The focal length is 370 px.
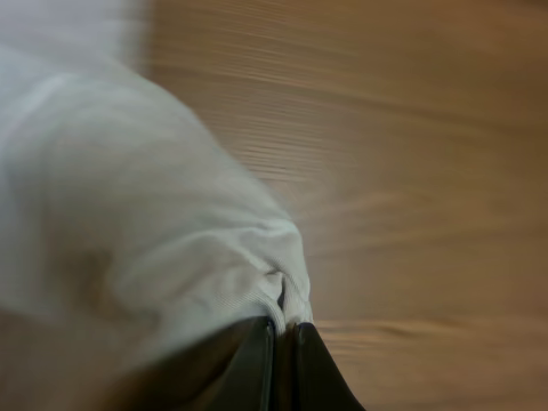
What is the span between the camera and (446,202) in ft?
1.23

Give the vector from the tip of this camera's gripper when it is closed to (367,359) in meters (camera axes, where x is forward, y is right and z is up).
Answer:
(0.234, 0.082, -0.104)

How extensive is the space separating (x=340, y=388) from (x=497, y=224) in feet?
1.31

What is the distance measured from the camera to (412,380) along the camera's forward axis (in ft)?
1.11

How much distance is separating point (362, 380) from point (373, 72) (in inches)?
11.51

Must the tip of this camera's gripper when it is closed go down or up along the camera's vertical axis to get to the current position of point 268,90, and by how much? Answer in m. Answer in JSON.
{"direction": "up", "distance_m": 0.137}

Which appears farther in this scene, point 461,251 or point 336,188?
point 461,251

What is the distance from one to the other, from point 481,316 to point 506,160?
0.17 metres

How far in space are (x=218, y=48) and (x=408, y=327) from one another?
30.7 cm

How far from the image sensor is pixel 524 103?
1.380 ft

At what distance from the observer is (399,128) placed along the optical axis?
1.205ft

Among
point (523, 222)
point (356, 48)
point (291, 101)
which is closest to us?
point (291, 101)

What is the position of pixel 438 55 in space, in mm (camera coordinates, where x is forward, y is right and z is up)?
(393, 178, 162)

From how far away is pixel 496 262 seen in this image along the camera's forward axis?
383 millimetres

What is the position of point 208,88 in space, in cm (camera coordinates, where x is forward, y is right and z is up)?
(31.7, -5.6, 10.0)

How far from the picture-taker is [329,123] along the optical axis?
1.135 ft

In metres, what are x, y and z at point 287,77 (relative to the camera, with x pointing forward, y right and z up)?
(0.339, 0.012, 0.118)

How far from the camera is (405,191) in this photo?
36.1 cm

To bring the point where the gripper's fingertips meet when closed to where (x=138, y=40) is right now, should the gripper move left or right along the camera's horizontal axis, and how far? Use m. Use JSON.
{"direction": "left", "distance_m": 0.112}

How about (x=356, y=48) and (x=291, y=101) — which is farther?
(x=356, y=48)

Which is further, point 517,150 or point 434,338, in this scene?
point 517,150

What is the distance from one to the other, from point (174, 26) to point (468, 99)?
311mm

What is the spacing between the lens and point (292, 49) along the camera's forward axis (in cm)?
34.4

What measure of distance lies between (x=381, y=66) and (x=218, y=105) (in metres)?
0.17

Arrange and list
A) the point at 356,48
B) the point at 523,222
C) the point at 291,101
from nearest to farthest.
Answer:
the point at 291,101
the point at 356,48
the point at 523,222

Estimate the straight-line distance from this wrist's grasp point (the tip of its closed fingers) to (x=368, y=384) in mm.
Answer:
276

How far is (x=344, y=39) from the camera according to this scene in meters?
0.36
